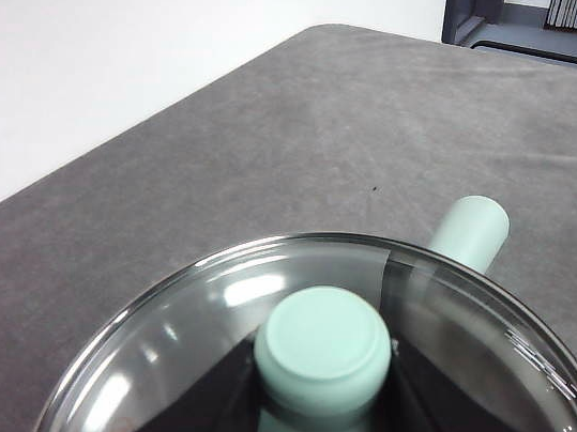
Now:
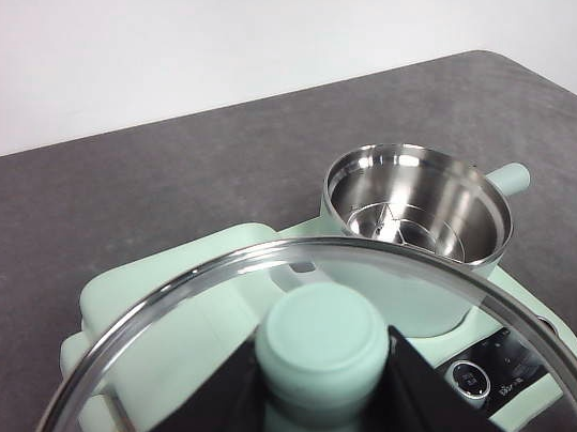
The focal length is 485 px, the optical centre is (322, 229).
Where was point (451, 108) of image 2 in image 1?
[308, 113]
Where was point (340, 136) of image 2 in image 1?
[158, 216]
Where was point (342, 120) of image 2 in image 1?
[154, 187]
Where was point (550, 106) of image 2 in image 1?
[428, 68]
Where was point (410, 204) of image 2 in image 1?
hidden
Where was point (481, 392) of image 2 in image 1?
out of view
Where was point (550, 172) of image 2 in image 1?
[475, 159]
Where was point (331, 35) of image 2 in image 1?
[89, 64]
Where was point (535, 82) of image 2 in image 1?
[397, 45]
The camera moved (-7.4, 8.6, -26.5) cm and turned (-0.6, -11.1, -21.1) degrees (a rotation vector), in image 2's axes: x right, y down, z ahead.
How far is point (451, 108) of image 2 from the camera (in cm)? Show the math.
Match in image 1: (308, 113)
Lens distortion: small
With the camera's turn undone = (308, 113) rotated by (0.6, 11.1, 21.1) degrees = (446, 125)
Disparity in y = 125 - 108 = 17 px
Pixels from centre = 125 - 229 = -104 px
Depth = (focal length * move down - pixels from centre * move ahead) / disparity = (485 * 8.6 - (-104) * (-26.5)) / 17 = (4171 - 2756) / 17 = 1415 / 17 = 83.2 cm
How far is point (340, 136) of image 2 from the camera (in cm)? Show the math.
Match in image 1: (158, 216)
Lens distortion: small
With the camera's turn undone = (158, 216) rotated by (0.6, 11.1, 21.1) degrees = (271, 173)
Disparity in x = 271 - 340 = -69 px
Pixels from centre = 271 - 322 = -51 px
Depth = (focal length * move right - pixels from centre * move ahead) / disparity = (485 * (-7.4) - (-51) * (-26.5)) / (-69) = (-3589 - 1351.5) / (-69) = -4940.5 / (-69) = 71.6 cm
